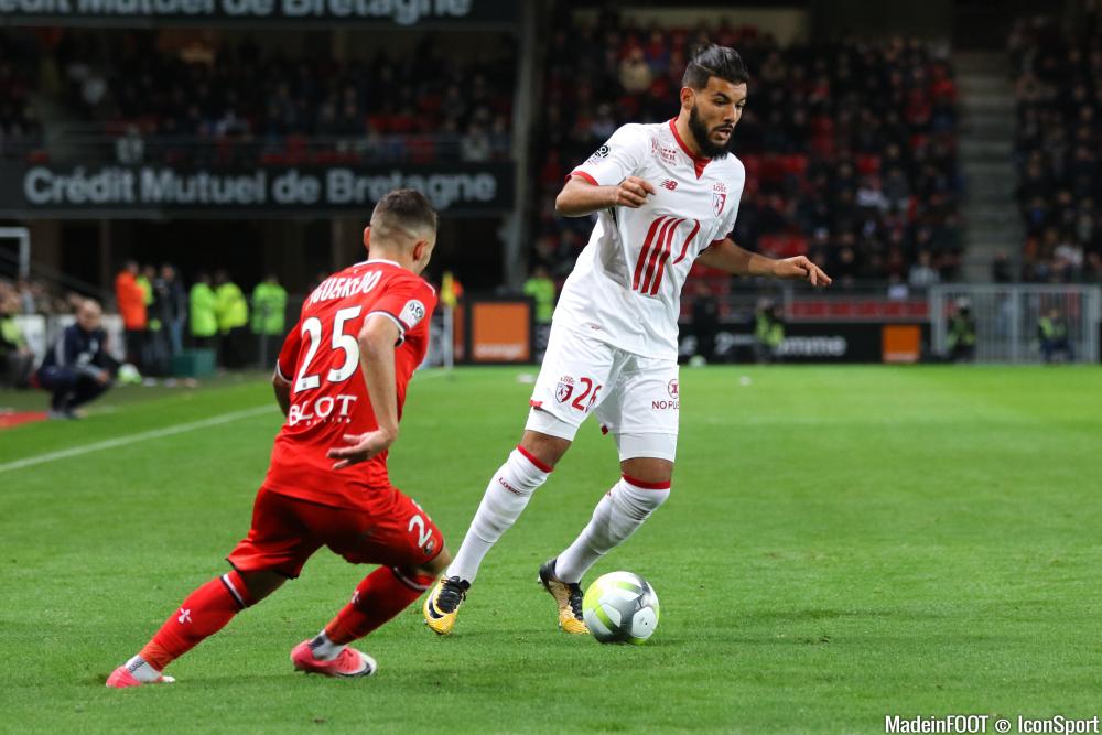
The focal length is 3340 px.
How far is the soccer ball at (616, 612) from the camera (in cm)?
1292.2
